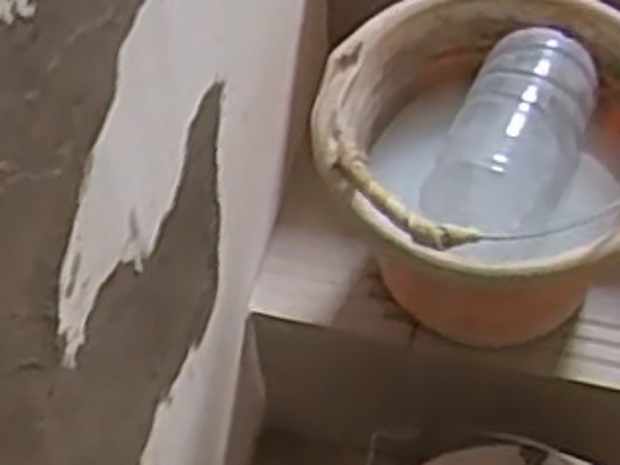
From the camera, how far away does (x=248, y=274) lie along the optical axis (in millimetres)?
861

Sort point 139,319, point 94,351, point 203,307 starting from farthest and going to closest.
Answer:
point 203,307, point 139,319, point 94,351

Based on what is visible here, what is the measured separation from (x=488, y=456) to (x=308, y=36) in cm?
33.6

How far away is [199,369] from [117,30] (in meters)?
0.291

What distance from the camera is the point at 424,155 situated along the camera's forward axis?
78.2 cm

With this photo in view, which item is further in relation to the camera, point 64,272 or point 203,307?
point 203,307

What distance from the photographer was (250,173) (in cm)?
82.8

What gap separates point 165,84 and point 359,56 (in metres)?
0.218

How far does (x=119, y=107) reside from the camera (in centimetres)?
54.4

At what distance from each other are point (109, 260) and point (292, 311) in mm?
316

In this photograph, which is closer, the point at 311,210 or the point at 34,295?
the point at 34,295

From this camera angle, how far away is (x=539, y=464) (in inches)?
31.55

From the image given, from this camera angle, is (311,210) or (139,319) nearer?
(139,319)

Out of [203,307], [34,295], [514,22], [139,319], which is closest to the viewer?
[34,295]

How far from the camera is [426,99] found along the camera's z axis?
2.799 ft

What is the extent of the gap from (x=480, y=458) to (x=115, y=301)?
319mm

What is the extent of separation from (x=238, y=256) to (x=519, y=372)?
21.8 centimetres

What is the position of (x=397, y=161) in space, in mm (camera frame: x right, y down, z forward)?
(58, -48, 796)

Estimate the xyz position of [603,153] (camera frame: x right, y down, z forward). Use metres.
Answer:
(0.206, -0.056, 0.828)

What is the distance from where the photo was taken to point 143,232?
0.606 m

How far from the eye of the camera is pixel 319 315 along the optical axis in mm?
870

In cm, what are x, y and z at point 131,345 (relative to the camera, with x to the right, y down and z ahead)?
(-9.2, 5.8, 62.2)

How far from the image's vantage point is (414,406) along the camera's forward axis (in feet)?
2.824
